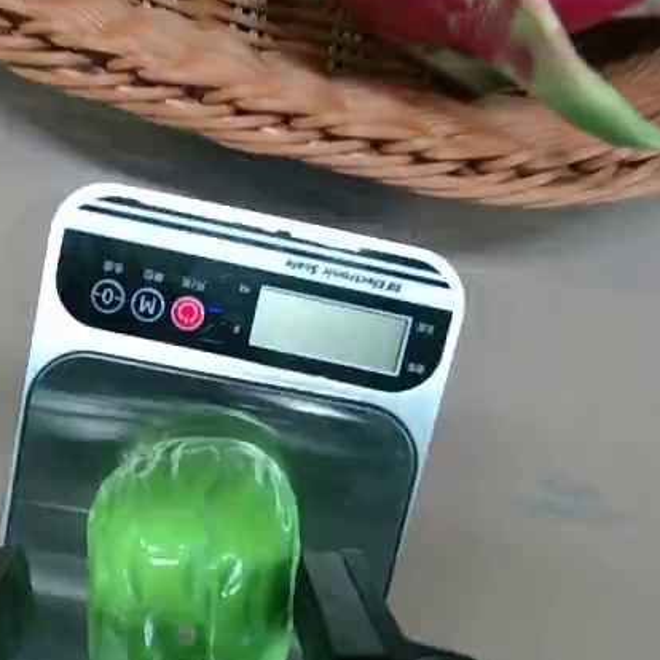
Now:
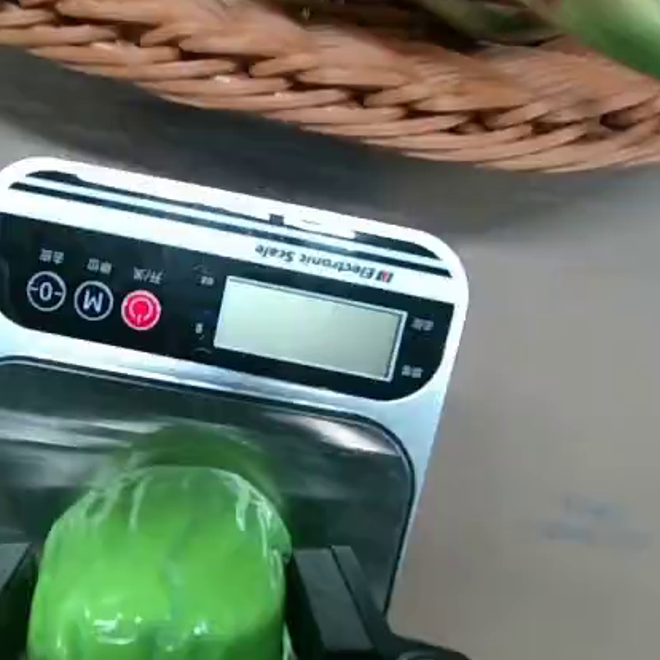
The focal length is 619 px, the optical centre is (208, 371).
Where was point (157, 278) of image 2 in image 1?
[202, 286]
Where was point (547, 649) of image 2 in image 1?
[530, 611]
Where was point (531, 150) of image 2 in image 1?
[514, 190]
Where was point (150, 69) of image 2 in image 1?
[211, 122]
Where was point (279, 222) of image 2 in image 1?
[307, 241]
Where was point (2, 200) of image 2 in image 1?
[72, 219]
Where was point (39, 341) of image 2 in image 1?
[101, 338]
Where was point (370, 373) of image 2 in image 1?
[381, 369]
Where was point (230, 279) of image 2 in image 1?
[264, 288]
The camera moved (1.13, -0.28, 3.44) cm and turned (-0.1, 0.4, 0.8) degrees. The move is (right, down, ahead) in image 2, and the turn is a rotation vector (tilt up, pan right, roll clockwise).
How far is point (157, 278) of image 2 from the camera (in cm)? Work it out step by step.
In image 1: (202, 286)
Lens distortion: small
Corrected for the turn = (202, 286) rotated by (0.1, -0.4, -0.8) degrees = (196, 285)
Disparity in x = 196 - 157 = 39 px
Pixels from centre = 196 - 208 = -12 px
Depth = (focal length × move right - pixels from centre × move ahead) / disparity = (619 × 1.13 - (-12) × 3.44) / 39 = (699.47 - (-41.28)) / 39 = 740.75 / 39 = 19.0 cm
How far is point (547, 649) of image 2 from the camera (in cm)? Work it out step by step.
In image 1: (530, 611)
Lens distortion: small
Corrected for the turn = (530, 611) rotated by (0.1, -0.4, -0.8) degrees = (528, 604)
Disparity in y = 604 - 649 = -45 px
Pixels from centre = 604 - 371 = 233 px
Depth = (focal length × move down - pixels from centre × move ahead) / disparity = (619 × (-0.28) - 233 × 3.44) / (-45) = (-173.32 - 801.52) / (-45) = -974.84 / (-45) = 21.7 cm
